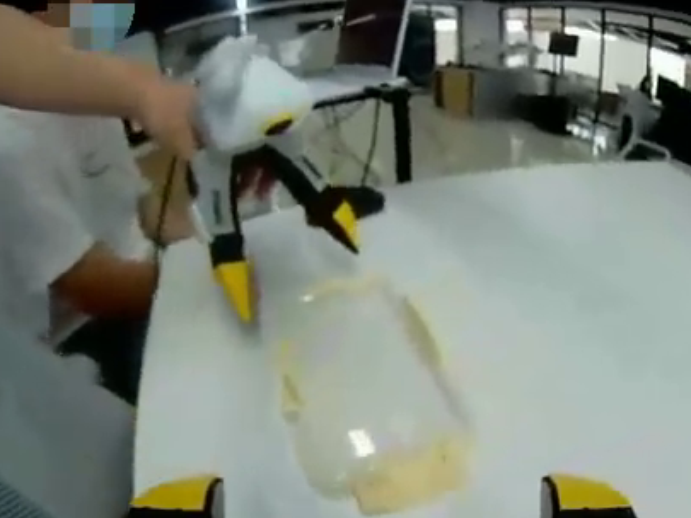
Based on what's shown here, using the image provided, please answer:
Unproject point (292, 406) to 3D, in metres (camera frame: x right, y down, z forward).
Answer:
(-0.038, 0.099, 0.230)

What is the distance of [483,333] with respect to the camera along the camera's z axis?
26.7 cm

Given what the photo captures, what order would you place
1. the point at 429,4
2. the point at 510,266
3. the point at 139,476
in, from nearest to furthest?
the point at 139,476, the point at 510,266, the point at 429,4

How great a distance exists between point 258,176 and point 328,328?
0.486 feet

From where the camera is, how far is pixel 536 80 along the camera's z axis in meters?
4.062

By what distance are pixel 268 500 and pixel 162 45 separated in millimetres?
5822

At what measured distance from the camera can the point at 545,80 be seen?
401.6cm

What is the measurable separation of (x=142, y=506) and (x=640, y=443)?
274mm

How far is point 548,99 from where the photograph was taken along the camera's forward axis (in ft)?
13.272

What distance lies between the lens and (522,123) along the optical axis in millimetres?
4186

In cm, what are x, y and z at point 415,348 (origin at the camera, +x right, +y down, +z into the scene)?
(5.3, 6.7, 26.3)

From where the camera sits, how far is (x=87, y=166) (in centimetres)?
49.2

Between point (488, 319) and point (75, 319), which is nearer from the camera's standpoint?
point (488, 319)

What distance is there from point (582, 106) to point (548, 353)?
5287 millimetres

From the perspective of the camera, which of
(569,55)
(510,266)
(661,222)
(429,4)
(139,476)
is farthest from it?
(429,4)

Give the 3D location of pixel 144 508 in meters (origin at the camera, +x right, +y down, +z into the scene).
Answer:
(-0.058, 0.065, 0.070)

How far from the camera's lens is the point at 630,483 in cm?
13.7

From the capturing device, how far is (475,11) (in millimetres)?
4166

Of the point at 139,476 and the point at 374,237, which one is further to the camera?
the point at 374,237

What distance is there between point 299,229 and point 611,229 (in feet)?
1.369

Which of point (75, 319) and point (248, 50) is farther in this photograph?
point (75, 319)

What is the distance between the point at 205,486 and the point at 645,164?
1.053 metres

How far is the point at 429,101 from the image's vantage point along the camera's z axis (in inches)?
198.83
